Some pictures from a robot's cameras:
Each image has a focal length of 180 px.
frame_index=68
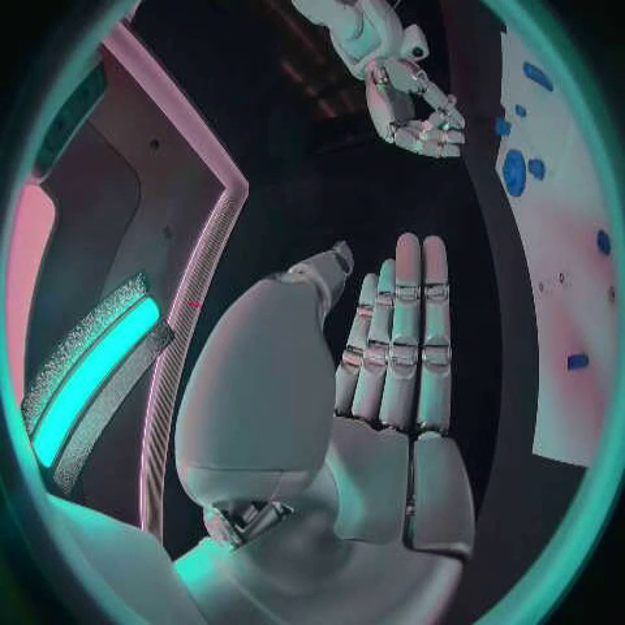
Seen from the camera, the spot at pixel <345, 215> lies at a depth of ninety-seven centimetres.
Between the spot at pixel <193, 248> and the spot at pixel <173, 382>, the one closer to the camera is the spot at pixel <173, 382>.
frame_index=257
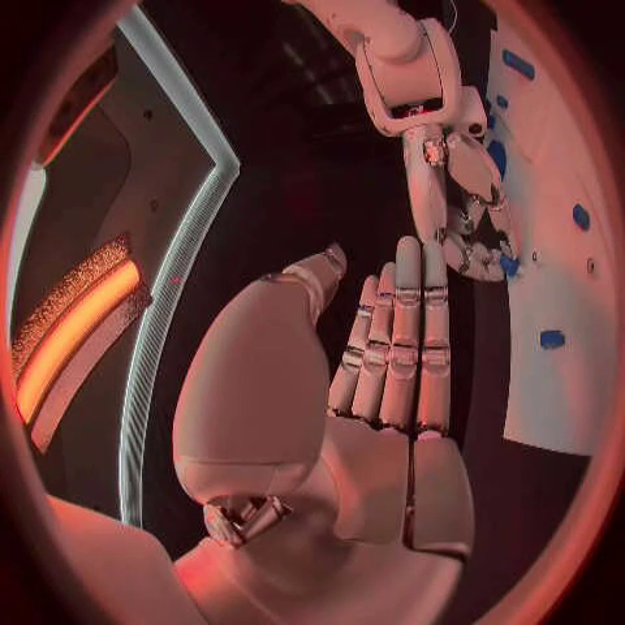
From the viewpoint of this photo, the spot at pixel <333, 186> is one hundred centimetres away.
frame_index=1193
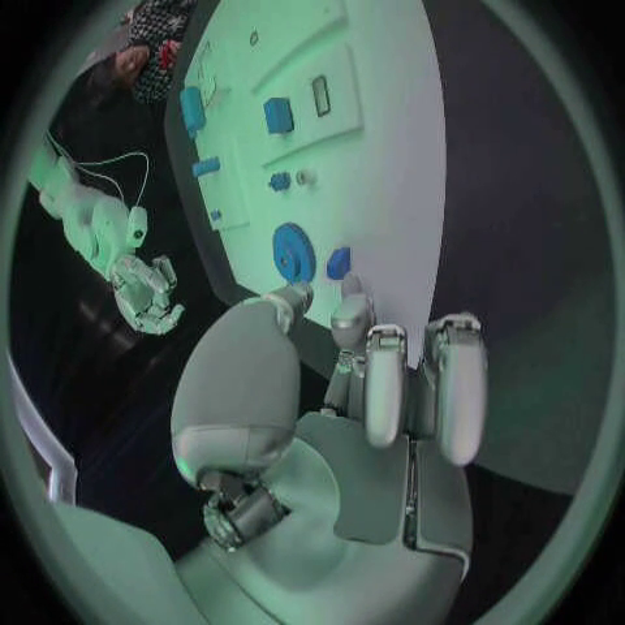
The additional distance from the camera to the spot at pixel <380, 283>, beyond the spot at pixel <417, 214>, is five centimetres.
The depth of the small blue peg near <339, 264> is fifteen centimetres.
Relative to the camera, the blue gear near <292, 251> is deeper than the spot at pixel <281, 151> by five centimetres.
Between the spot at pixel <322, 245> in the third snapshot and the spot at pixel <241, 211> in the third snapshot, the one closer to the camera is the spot at pixel <322, 245> in the third snapshot.
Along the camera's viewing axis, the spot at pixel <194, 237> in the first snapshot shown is one hundred thirty-three centimetres out.
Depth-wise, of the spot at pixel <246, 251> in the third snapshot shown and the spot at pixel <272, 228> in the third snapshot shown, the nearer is the spot at pixel <272, 228> in the third snapshot shown.
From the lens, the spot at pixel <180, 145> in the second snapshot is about one hundred six centimetres away.
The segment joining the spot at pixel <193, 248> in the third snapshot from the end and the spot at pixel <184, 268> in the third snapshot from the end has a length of eighteen centimetres.
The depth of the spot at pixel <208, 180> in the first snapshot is one hundred forty centimetres.
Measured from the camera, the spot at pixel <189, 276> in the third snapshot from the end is one hundred twenty-nine centimetres away.
